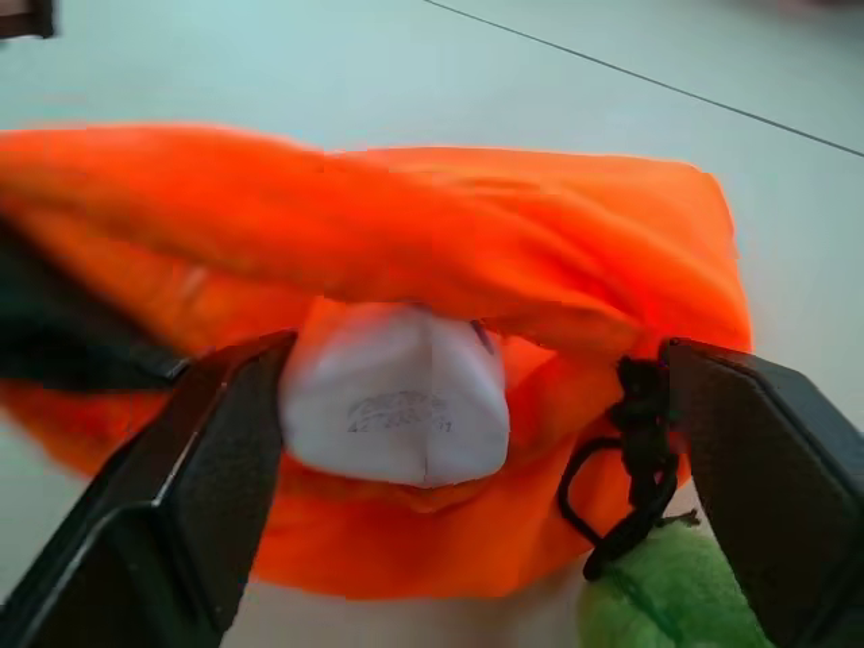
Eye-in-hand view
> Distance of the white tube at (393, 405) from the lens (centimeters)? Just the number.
9.1
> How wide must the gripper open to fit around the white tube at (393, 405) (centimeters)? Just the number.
3.9
